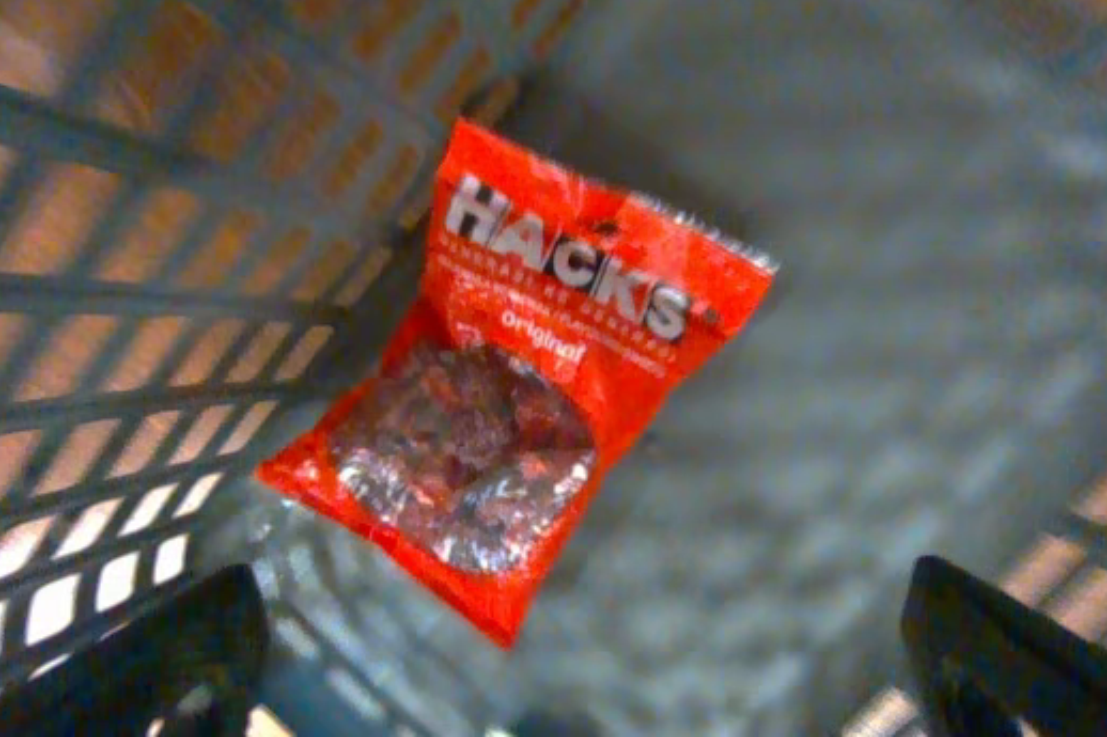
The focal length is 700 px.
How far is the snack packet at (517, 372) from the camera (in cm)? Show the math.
Real size ≈ 15.0 cm
Opposite edges: (405, 570), (621, 191)
Size in the image = √((621 − 405)² + (570 − 191)²) = 436 px
Depth = focal length × real size / size in the image = 700 × 15.0 / 436 = 24.1 cm
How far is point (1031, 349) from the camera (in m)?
0.24
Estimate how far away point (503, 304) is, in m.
0.23
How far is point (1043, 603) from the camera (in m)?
0.24
